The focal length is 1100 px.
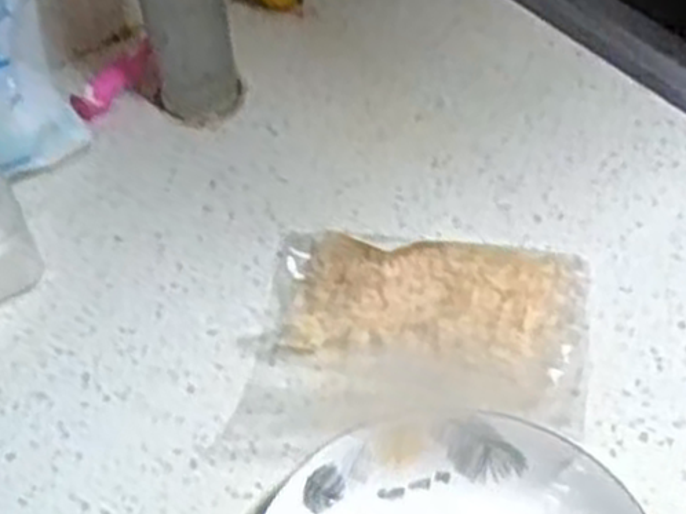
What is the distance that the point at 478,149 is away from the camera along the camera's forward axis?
0.665 meters

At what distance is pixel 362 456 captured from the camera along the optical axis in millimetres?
505

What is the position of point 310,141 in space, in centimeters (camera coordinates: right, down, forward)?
(-2.0, -7.0, 67.3)

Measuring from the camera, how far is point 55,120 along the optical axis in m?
0.653

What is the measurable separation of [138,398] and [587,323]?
0.236 m

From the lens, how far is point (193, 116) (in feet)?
2.260

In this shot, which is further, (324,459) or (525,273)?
(525,273)

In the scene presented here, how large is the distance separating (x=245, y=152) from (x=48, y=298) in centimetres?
14.9

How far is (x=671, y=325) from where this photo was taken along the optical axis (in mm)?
573

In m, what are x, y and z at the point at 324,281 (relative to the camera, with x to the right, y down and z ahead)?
(-0.010, 0.013, 0.586)

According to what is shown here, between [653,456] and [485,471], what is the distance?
8.2 cm

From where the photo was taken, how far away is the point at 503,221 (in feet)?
2.055

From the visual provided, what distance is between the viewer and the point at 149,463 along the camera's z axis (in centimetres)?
53.7

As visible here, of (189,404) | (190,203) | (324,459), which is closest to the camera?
(324,459)

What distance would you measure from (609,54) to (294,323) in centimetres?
29.3

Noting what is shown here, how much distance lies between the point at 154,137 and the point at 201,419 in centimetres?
21.6

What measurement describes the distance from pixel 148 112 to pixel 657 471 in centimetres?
37.9

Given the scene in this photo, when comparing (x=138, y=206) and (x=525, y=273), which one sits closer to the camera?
(x=525, y=273)

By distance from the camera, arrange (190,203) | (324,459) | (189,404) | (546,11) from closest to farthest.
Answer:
1. (324,459)
2. (189,404)
3. (190,203)
4. (546,11)

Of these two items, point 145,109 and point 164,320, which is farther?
point 145,109

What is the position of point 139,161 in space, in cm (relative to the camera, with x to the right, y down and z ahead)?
(-12.4, -5.8, 67.4)

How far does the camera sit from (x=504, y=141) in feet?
2.194

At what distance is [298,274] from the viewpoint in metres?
0.599
